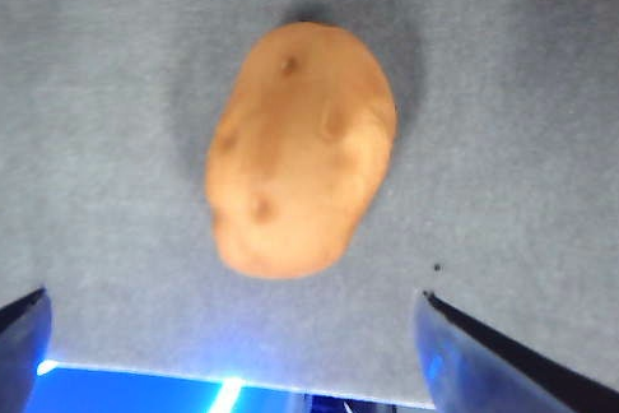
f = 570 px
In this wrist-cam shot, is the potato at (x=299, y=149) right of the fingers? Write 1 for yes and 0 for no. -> 1
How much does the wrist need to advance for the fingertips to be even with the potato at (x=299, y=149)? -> Approx. 62 mm.
